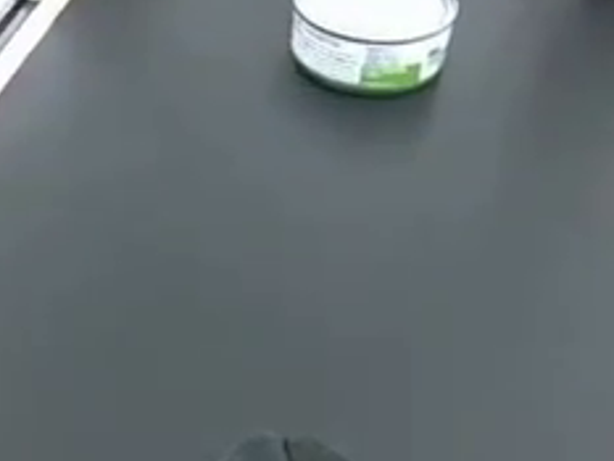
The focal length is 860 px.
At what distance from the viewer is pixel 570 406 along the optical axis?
31.8 centimetres

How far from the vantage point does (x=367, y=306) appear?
1.148ft

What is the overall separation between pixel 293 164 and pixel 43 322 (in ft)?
0.480

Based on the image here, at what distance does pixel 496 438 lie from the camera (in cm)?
30.5

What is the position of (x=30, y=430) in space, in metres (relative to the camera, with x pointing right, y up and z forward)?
(-0.098, -0.071, 0.292)

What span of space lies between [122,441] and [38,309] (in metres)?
0.075

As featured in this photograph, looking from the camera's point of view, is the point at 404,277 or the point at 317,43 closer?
the point at 404,277

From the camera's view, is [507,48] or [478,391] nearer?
[478,391]

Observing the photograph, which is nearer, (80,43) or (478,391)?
(478,391)

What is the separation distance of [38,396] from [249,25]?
0.939ft

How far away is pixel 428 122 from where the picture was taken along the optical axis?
450mm

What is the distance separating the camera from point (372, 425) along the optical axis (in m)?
0.305

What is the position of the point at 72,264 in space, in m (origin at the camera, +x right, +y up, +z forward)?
(-0.100, -0.015, 0.358)

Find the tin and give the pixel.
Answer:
(375, 27)

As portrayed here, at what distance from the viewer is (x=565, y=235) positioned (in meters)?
0.391

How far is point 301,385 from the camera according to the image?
316 mm

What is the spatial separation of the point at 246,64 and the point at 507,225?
175 mm

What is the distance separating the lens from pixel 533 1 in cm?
55.4
